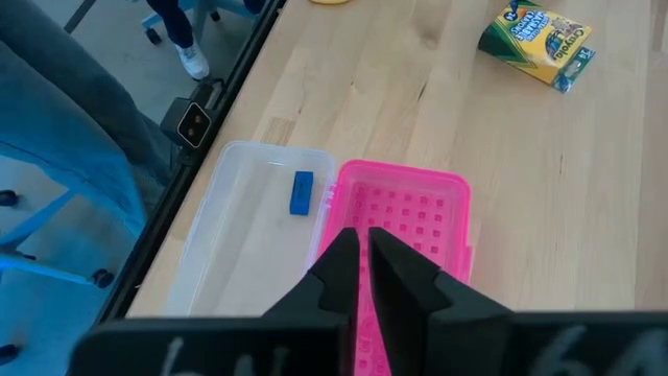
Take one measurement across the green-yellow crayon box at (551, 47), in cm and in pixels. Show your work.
Physical size ≈ 12.0 cm
Endpoints: (495, 18), (585, 64)
Size in pixels = √((585 − 495)² + (64 − 18)²) = 101 px
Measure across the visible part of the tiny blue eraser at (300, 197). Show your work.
Physical size ≈ 4.9 cm
Endpoints: (298, 214), (304, 172)
Size in pixels = √((304 − 298)² + (214 − 172)²) = 42 px
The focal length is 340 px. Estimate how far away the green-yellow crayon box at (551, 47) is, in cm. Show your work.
Distance from the camera = focal length × physical size / size in pixels = 340 × 12.0 / 101 = 40.4 cm
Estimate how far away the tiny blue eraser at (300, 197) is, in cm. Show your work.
Distance from the camera = focal length × physical size / size in pixels = 340 × 4.9 / 42 = 39.7 cm
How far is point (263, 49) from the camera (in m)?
0.473
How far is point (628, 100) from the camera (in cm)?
37.7
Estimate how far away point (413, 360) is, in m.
0.068
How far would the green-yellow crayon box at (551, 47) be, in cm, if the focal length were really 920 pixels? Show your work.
Distance from the camera = focal length × physical size / size in pixels = 920 × 12.0 / 101 = 109.3 cm
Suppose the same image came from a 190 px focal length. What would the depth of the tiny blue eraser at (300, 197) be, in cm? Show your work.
Distance from the camera = focal length × physical size / size in pixels = 190 × 4.9 / 42 = 22.2 cm
